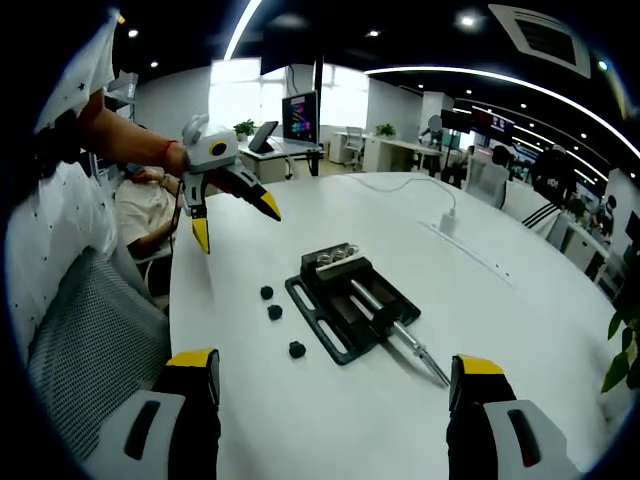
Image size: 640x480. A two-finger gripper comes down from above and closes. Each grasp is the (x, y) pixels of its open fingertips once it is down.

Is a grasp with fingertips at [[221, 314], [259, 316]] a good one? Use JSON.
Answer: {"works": false, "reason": "misses"}

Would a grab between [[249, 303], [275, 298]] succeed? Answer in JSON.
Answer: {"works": false, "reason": "slips"}

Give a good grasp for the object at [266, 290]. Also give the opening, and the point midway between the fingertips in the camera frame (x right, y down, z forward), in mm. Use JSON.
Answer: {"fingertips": [[250, 293], [285, 295]], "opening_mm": 50, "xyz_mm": [-86, 55, 281]}

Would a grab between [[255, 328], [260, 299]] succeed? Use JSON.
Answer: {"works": false, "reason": "misses"}

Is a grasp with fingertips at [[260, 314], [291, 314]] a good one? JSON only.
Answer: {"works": true}

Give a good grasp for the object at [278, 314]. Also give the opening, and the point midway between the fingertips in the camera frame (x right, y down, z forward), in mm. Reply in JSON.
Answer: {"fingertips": [[263, 304], [287, 323]], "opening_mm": 44, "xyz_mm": [-69, 74, 255]}

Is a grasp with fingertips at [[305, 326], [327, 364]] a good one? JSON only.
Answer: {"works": false, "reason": "misses"}

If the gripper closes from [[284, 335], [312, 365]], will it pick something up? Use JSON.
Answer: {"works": true}

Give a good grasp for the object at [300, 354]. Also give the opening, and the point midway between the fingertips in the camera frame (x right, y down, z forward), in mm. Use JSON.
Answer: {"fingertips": [[279, 353], [314, 349]], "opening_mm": 39, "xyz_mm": [-35, 106, 214]}

